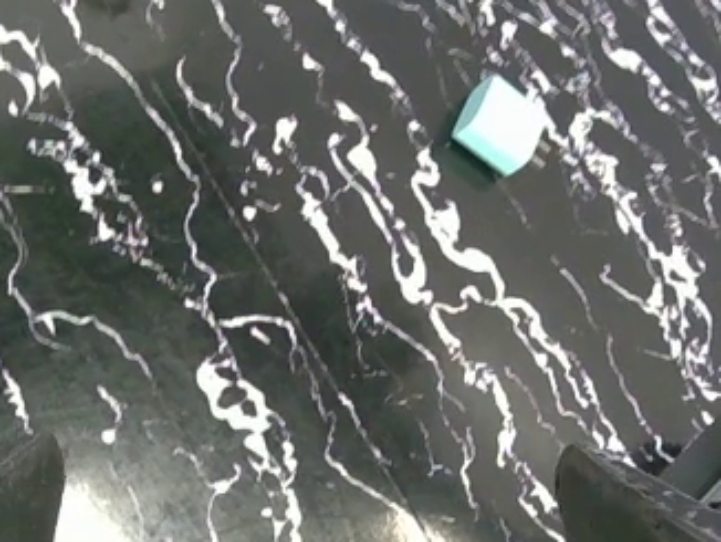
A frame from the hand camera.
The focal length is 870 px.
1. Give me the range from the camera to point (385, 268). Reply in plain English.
That's 47.8 centimetres.
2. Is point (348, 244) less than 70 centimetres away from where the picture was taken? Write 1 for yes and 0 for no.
1
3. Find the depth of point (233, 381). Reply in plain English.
The depth is 41.6 centimetres.
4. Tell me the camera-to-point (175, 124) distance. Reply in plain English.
44.5 centimetres, roughly.
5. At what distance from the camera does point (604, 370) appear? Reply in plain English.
About 53.2 centimetres.
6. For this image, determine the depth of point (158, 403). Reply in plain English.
Estimated at 39.5 centimetres.
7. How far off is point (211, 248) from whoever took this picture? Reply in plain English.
43.2 centimetres, roughly.
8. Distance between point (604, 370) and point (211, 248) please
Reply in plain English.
Somewhere around 25.6 centimetres.
